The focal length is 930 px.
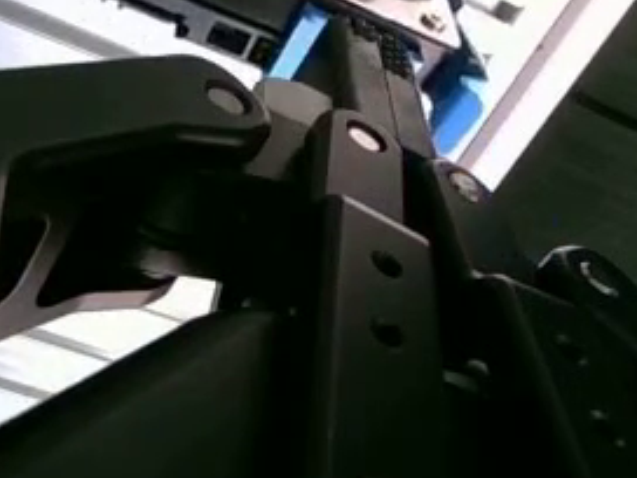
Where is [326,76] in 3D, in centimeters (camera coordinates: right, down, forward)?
(0.1, -2.6, 14.8)

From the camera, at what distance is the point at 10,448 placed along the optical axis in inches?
2.63

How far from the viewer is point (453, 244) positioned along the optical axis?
4.47 inches

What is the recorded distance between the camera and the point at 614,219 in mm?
1451

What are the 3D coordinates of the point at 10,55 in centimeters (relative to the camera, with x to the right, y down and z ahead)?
(-12.0, -7.2, 35.2)

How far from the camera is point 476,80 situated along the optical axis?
0.182 meters

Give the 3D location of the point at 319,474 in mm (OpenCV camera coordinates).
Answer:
(0, 17, 69)

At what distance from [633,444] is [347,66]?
3.05 inches

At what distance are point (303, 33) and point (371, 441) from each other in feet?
0.374

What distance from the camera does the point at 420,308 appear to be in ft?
0.303

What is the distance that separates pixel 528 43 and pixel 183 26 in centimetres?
20.9

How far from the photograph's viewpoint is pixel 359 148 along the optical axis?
11.8cm

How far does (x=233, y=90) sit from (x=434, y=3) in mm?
85

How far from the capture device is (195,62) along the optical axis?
0.118 metres

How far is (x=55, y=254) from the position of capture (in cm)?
10.4

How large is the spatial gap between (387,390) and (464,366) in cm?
2.3

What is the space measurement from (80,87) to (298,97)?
42mm

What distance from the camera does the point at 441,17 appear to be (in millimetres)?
186
